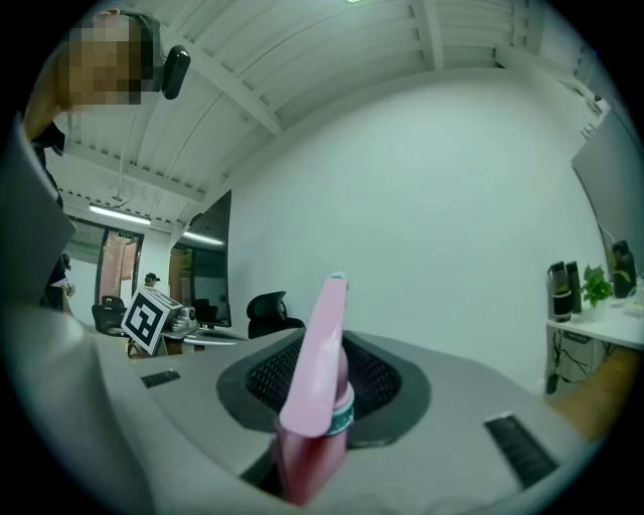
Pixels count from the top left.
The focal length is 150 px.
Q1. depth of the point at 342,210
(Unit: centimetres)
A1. 80.1 cm.

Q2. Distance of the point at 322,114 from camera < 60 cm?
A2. Nope.

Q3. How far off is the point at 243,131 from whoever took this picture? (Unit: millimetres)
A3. 1240 mm.

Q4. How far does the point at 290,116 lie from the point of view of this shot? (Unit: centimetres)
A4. 119.4 cm.

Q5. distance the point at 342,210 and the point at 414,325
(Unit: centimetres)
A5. 65.6 cm.

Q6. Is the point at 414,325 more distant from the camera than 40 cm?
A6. Yep.

